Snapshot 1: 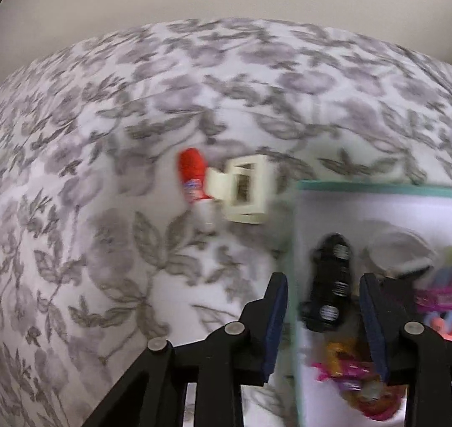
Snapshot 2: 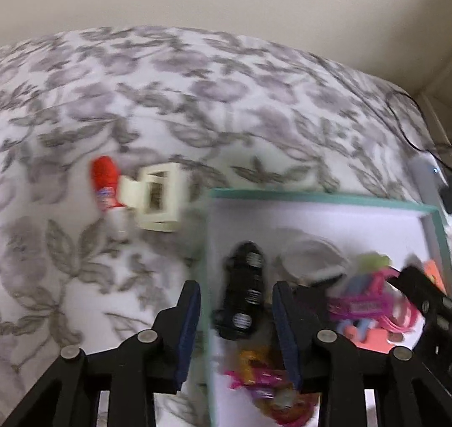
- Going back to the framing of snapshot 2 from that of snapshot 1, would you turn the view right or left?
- right
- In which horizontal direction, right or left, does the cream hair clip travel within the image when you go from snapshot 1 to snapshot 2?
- left
